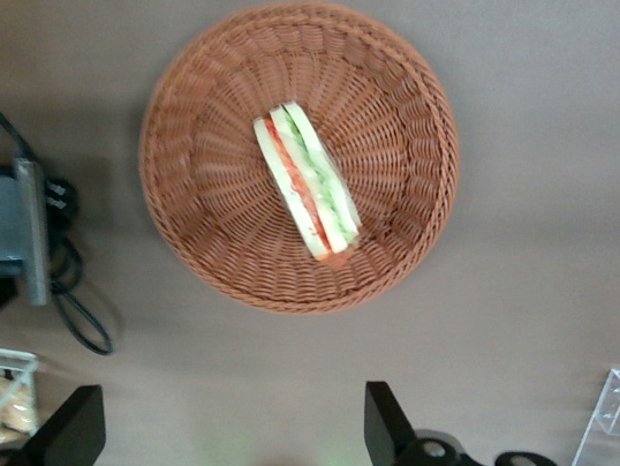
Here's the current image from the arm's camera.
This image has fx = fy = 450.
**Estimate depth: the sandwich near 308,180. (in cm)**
37.3

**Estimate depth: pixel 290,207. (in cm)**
37.3

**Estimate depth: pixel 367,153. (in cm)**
44.2

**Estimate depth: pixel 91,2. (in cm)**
41.0

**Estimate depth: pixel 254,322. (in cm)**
53.9

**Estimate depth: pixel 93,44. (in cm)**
42.3

